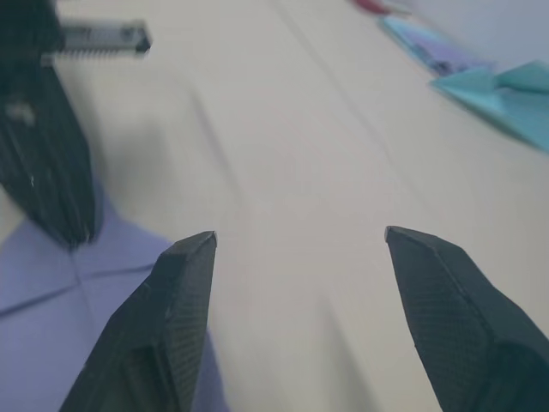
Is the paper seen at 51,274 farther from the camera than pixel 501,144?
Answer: nope
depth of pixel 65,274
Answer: 13.1 centimeters
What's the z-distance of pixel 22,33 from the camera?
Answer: 11.5 centimeters
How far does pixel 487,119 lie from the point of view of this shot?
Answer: 40.0 centimeters
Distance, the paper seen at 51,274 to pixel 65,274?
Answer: 0.5 centimeters
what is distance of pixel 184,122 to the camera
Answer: 21.1 centimeters
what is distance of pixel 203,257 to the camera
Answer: 8.6 centimeters
